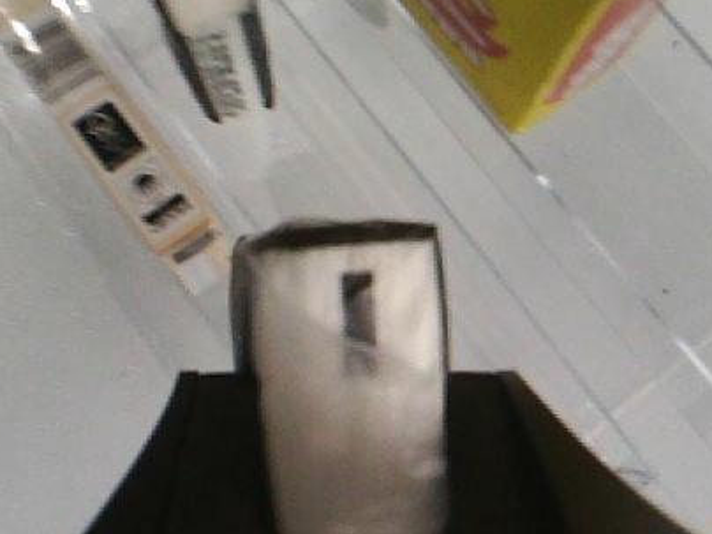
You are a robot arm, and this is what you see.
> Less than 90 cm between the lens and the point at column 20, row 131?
yes
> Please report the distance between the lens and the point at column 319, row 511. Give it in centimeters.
approx. 9.2 cm
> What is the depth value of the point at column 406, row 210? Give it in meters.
approx. 0.374 m
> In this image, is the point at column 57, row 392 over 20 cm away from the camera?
yes
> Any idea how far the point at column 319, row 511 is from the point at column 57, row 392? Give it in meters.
approx. 0.285 m
